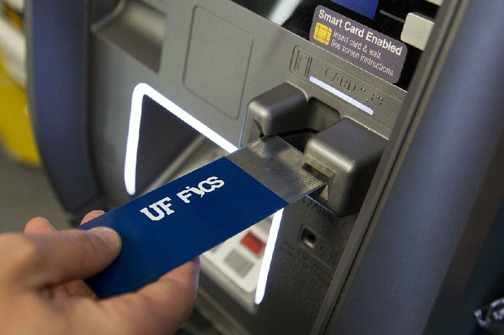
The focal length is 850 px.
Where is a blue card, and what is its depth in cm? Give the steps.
Position in the image: (184, 221)
Opposite edges: (86, 280), (300, 153)
Apparent span = √((300 − 86)² + (280 − 153)²) = 249 px
Actual span ≈ 12.5 cm
Distance from the camera = focal length × actual span ÷ apparent span = 850 × 12.5 ÷ 249 = 42.7 cm
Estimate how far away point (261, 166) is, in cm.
46.7
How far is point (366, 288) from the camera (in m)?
0.441
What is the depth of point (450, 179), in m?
0.407
